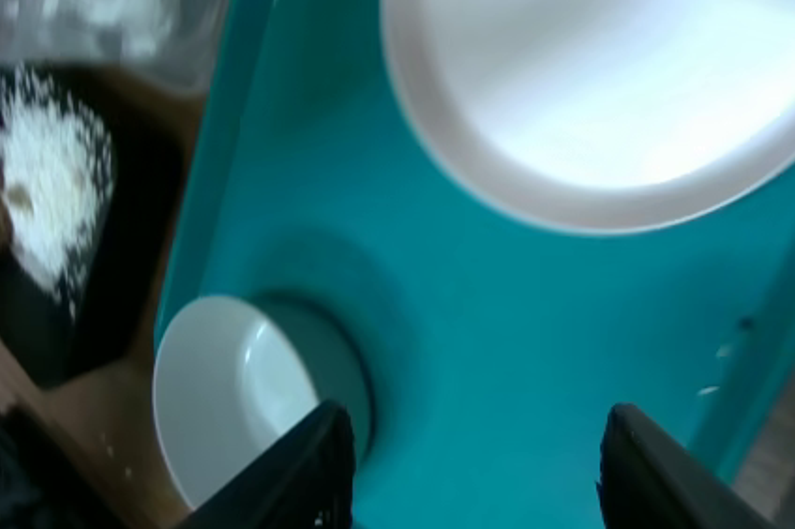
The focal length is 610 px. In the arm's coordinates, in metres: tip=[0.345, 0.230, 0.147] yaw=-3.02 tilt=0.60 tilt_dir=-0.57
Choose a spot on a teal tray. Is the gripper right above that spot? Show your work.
Teal tray: at (524, 325)
Going straight down, the gripper lands at: (664, 283)
Error right in the picture ~ -0.058 m
Error up in the picture ~ -0.023 m
Picture right, in the arm's axes = (cos(yaw), sin(yaw)) = (cos(-3.02), sin(-3.02)) = (-0.993, -0.121)
Picture up, in the arm's axes = (-sin(yaw), cos(yaw)) = (0.121, -0.993)
Move = error right * picture right + error up * picture up = -0.058 * (-0.993, -0.121) + (-0.023) * (0.121, -0.993) = (0.055, 0.030) m
Goal = tip + move = (0.345, 0.230) + (0.055, 0.030) = (0.400, 0.260) m
Length of the move = sqrt(0.055**2 + 0.030**2) = 0.063 m
Lined up (within 0.02 m)? 0.063 >= 0.02, so no
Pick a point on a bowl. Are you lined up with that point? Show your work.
Bowl: at (252, 361)
Going straight down, the gripper lands at: (664, 283)
Error right in the picture ~ -0.218 m
Error up in the picture ~ -0.063 m
Picture right, in the arm's axes = (cos(yaw), sin(yaw)) = (cos(-3.02), sin(-3.02)) = (-0.993, -0.121)
Picture up, in the arm's axes = (-sin(yaw), cos(yaw)) = (0.121, -0.993)
Move = error right * picture right + error up * picture up = -0.218 * (-0.993, -0.121) + (-0.063) * (0.121, -0.993) = (0.209, 0.089) m
Goal = tip + move = (0.345, 0.230) + (0.209, 0.089) = (0.554, 0.319) m
Length of the move = sqrt(0.209**2 + 0.089**2) = 0.227 m
Lined up (within 0.02 m)? 0.227 >= 0.02, so no
